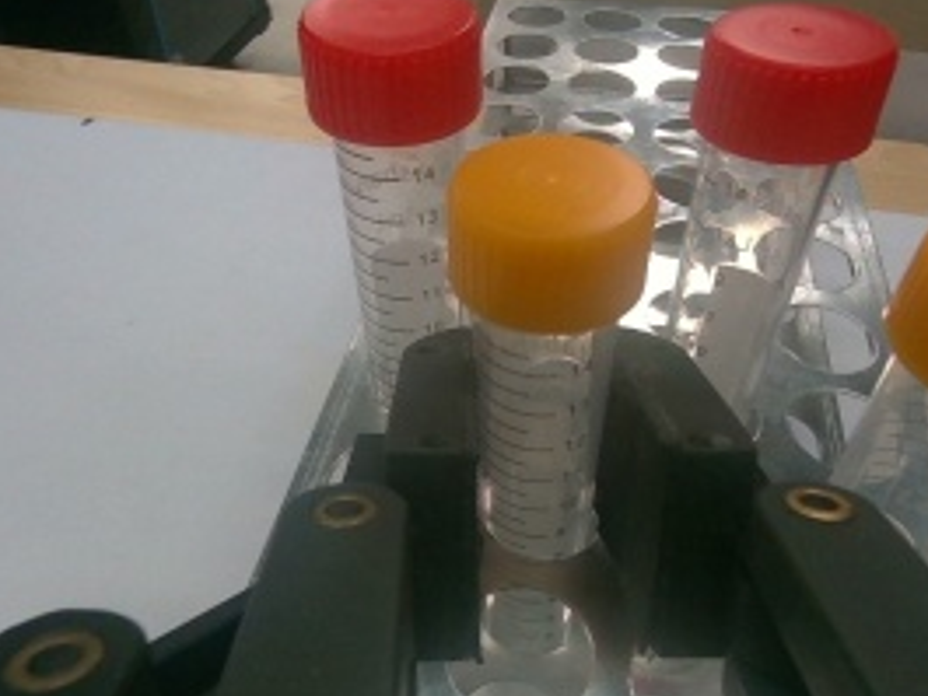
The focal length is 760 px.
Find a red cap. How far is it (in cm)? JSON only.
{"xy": [386, 33], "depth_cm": 8.2}
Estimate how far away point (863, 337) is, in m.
0.143
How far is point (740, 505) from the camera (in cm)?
7.6
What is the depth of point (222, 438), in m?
0.215
